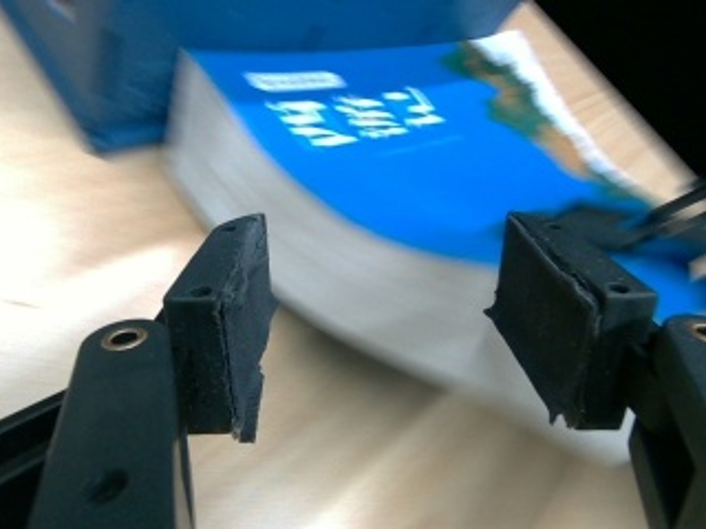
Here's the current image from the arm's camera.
Where along the depth axis is point x=188, y=358, counting from the camera?
Answer:
That's 7.5 centimetres.
Give the depth of the white page block seen at x=371, y=298 relative to the camera. Answer "skip" if you can't see it.
Answer:
The camera is 15.9 centimetres from the white page block seen at x=371, y=298.
